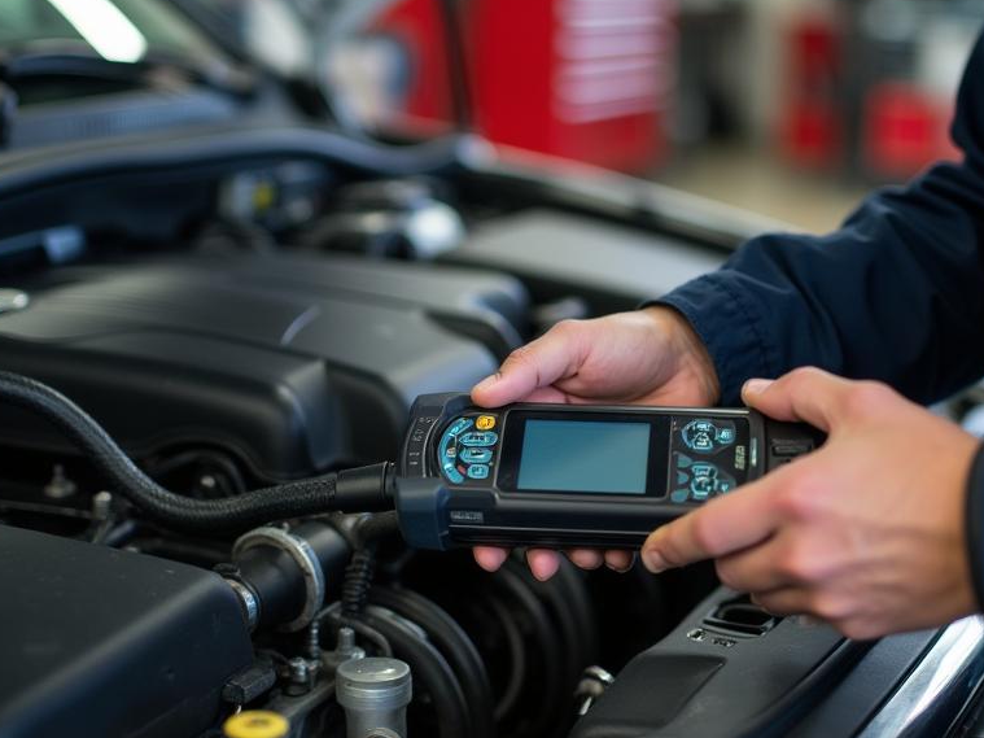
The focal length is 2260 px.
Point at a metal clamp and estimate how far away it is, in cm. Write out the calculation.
Pixel: (298, 558)
Edges: (259, 528), (319, 611)
Size in pixels = √((319 - 259)² + (611 - 528)²) = 102 px
Real size ≈ 5.8 cm
Depth = focal length · real size / size in pixels = 2260 · 5.8 / 102 = 128.5 cm
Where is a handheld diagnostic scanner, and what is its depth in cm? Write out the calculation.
Pixel: (574, 470)
Edges: (394, 485), (821, 441)
Size in pixels = √((821 - 394)² + (485 - 441)²) = 429 px
Real size ≈ 22.9 cm
Depth = focal length · real size / size in pixels = 2260 · 22.9 / 429 = 120.6 cm
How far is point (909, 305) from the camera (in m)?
1.37
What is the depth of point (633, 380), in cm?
133.4
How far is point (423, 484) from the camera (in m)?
1.20
